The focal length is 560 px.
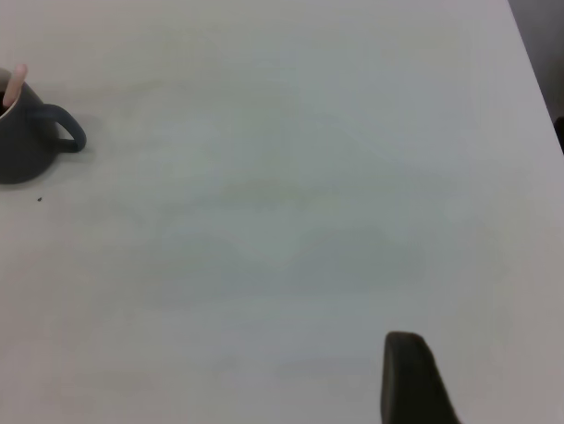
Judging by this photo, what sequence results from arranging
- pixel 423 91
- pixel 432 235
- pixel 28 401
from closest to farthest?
pixel 28 401 → pixel 432 235 → pixel 423 91

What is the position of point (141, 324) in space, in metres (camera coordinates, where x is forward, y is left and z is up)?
(0.480, 0.121, -0.096)

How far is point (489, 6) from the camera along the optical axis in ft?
2.230

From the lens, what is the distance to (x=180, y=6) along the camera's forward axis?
0.676 m

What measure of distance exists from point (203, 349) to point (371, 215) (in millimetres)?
199

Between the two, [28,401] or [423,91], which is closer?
[28,401]

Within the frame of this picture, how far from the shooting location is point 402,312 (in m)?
0.487

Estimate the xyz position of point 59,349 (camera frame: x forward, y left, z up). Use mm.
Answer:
(469, 185, -115)

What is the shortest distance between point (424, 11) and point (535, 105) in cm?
17.3

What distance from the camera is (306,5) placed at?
0.679 m

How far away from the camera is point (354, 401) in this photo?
1.478 ft

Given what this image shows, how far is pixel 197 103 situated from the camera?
604 millimetres

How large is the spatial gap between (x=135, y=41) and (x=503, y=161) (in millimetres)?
422

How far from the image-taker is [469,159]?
1.869 ft

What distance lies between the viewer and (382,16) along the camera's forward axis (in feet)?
2.198

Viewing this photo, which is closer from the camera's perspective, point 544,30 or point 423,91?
point 423,91

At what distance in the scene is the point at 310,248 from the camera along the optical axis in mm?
518

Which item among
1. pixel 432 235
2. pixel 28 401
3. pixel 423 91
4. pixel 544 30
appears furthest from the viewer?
pixel 544 30

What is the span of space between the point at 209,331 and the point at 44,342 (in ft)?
0.450

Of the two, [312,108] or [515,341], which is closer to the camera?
[515,341]

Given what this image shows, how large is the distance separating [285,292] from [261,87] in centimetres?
24.0

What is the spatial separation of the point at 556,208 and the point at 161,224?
14.78 inches

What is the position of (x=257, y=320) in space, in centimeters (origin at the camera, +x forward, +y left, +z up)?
(48.3, 2.1, -9.4)
